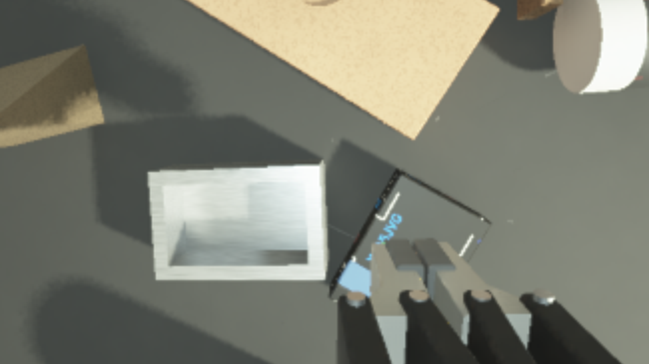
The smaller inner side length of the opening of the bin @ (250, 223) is 1.5 inches.
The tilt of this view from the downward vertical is 9°.
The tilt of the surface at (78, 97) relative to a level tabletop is 90°.
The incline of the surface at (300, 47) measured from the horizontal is 0°.
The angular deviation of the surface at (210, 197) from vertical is 90°.
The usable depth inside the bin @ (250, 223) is 1.0 inches.
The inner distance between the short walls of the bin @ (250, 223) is 2.5 inches.
